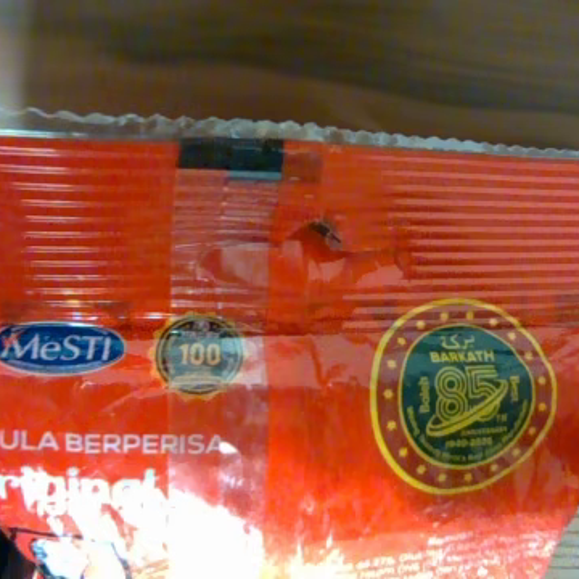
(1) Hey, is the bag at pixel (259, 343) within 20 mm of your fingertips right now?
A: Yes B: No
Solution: B
